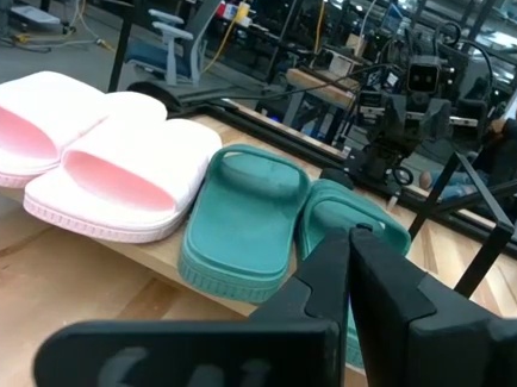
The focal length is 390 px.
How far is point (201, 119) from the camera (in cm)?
74.8
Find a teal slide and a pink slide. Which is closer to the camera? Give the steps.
Teal slide: at (254, 192), depth: about 34.2 cm
Pink slide: at (117, 194), depth: about 28.9 cm
Comparison: 28.9 < 34.2
Closer: pink slide
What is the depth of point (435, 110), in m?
0.550
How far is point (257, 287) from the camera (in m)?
0.258
